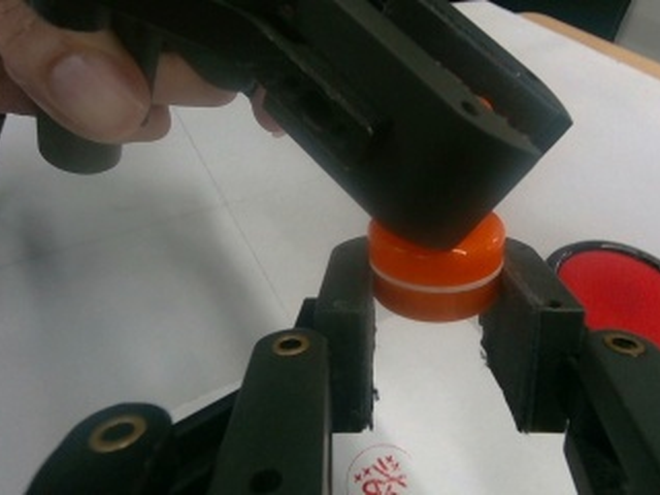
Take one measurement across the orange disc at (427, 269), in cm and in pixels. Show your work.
True span ~ 2.4 cm
Edges: (373, 273), (502, 264)
Apparent span = sqrt((502 - 373)**2 + (273 - 264)**2) = 129 px
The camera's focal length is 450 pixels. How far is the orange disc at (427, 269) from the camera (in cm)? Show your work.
Distance = focal length * true span / apparent span = 450 * 2.4 / 129 = 8.4 cm
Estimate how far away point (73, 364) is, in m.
0.163
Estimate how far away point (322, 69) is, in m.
0.087
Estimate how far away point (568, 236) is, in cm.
23.3
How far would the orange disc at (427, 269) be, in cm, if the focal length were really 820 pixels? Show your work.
Distance = focal length * true span / apparent span = 820 * 2.4 / 129 = 15.3 cm
